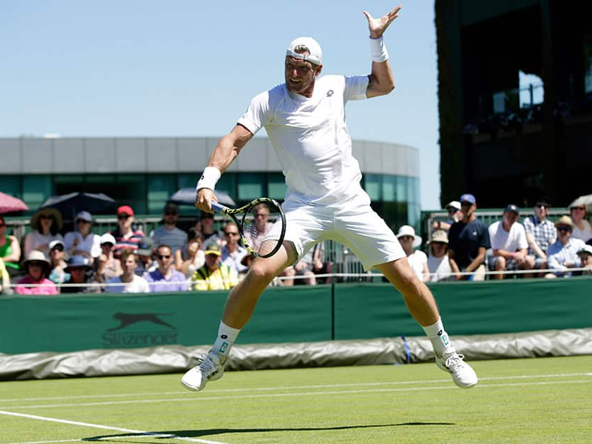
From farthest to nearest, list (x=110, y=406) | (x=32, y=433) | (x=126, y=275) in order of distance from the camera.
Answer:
(x=126, y=275) > (x=110, y=406) > (x=32, y=433)

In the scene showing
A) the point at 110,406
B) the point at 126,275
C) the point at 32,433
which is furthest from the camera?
the point at 126,275

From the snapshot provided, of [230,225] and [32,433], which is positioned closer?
[32,433]

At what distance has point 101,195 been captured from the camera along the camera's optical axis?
20.9 metres

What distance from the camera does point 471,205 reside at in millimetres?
16157

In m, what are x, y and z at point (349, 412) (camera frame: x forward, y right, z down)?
(7.85, 0.37, 1.31)

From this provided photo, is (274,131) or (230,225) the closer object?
(274,131)

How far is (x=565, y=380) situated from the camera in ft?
32.4

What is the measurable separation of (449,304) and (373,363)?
188 cm

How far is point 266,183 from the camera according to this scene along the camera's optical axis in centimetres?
4530

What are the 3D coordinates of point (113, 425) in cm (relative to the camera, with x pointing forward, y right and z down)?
(743, -120, 133)

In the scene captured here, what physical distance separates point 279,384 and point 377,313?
4.52 metres

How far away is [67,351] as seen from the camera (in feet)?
47.6

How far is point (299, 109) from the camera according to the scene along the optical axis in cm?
728

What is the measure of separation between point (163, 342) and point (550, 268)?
576 cm

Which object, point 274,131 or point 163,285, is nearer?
point 274,131

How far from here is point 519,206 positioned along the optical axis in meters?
31.9

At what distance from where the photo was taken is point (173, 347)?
45.9ft

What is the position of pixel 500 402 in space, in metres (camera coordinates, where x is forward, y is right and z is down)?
(8.03, 1.44, 1.27)

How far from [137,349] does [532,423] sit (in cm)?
817

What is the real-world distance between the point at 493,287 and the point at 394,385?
228 inches

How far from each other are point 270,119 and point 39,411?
10.5 feet

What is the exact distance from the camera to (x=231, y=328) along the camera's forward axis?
7.29 metres
